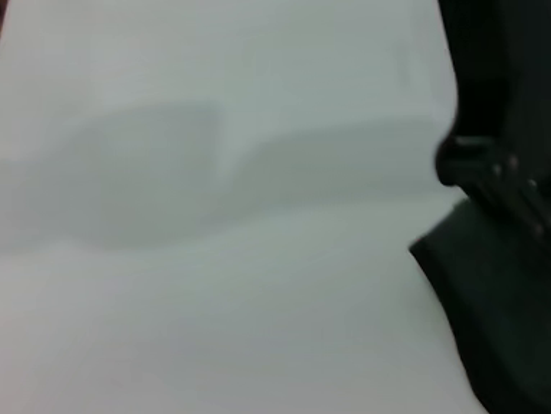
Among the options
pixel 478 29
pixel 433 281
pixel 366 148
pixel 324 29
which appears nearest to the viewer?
pixel 478 29

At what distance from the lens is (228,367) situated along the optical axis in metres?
0.387

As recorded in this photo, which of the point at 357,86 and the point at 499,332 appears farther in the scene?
the point at 357,86

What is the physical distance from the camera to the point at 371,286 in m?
0.412

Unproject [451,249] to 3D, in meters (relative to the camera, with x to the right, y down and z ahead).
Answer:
(0.081, 0.020, 0.402)

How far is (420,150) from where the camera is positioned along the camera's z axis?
47.6 centimetres

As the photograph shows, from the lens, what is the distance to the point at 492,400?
0.356 m

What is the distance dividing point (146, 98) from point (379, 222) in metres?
0.180

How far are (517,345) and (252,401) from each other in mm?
114

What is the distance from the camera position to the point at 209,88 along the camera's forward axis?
0.541 metres

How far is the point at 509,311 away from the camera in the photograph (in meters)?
0.372

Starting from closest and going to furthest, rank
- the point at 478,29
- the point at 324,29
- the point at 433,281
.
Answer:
1. the point at 478,29
2. the point at 433,281
3. the point at 324,29

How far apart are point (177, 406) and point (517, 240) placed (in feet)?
0.543

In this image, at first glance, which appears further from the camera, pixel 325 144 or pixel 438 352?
pixel 325 144

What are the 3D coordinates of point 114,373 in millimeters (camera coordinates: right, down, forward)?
(-72, 74, 391)

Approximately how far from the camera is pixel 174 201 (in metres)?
0.469

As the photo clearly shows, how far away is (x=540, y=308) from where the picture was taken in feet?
1.210

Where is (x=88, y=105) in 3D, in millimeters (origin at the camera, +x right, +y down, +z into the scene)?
(-115, -62, 539)

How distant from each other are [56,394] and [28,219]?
119mm

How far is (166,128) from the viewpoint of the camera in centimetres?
51.5

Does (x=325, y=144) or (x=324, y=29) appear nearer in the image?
(x=325, y=144)

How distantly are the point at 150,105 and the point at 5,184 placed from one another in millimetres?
99

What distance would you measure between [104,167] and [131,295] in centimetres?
10.1
